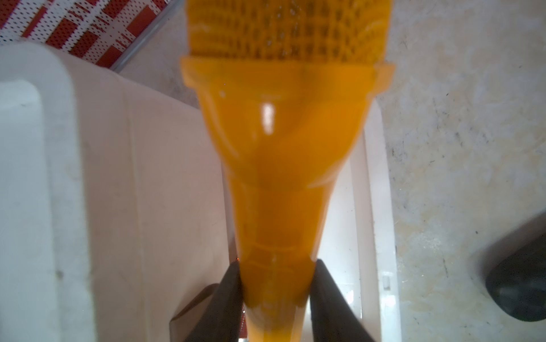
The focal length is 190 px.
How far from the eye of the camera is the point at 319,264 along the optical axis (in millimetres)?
88

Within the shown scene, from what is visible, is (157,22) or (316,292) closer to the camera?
(316,292)

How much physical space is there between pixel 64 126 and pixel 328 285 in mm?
121

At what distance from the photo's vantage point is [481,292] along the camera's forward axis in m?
0.242

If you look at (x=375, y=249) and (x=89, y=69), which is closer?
(x=89, y=69)

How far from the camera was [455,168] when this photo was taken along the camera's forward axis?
0.249 meters

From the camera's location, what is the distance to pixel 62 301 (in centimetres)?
7.6

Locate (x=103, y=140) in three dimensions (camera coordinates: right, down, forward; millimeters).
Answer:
(-76, -12, 85)

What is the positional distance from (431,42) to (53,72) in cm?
37.1

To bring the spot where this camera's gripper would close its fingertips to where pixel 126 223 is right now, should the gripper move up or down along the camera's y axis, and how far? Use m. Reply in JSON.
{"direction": "up", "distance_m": 0.027}

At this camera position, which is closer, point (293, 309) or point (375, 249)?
point (293, 309)

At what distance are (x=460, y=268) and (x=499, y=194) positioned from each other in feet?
0.323

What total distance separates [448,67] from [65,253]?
15.39 inches

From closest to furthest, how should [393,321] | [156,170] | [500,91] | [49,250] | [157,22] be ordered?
[49,250], [156,170], [393,321], [500,91], [157,22]

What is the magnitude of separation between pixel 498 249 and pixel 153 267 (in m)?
0.371

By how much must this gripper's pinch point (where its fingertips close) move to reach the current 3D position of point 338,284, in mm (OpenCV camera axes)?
(95, 111, 190)

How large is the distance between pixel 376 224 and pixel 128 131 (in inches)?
6.36

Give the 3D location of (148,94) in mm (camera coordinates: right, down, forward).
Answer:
(-72, -39, 109)

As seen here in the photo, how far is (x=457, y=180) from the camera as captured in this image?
24.8 centimetres

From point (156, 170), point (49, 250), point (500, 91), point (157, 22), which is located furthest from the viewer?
point (157, 22)

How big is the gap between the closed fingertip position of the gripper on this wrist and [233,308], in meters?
0.027

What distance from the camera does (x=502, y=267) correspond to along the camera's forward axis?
0.223m

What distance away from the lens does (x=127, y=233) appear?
0.090 meters

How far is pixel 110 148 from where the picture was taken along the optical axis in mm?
87

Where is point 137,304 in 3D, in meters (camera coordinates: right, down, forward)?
(-0.066, 0.061, 0.091)

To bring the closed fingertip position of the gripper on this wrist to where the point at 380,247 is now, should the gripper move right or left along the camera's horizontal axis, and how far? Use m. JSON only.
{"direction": "right", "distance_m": 0.076}

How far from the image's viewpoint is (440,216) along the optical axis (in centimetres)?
25.3
